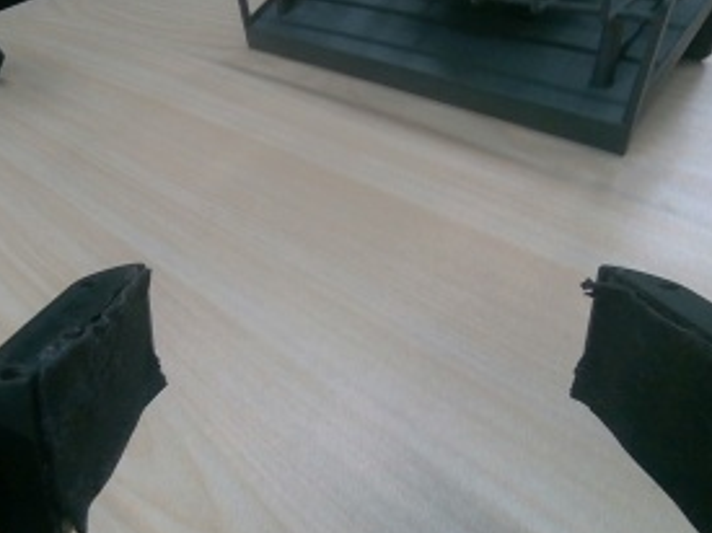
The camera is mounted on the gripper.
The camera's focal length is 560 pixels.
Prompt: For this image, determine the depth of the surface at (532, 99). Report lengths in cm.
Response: About 23.9 centimetres

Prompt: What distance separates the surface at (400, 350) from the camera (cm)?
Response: About 16.9 centimetres

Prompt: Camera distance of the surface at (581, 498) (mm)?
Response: About 136 millimetres

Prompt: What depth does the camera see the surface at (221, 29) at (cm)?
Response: About 37.0 centimetres

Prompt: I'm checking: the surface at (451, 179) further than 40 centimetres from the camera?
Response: No

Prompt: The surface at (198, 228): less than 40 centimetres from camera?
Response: Yes

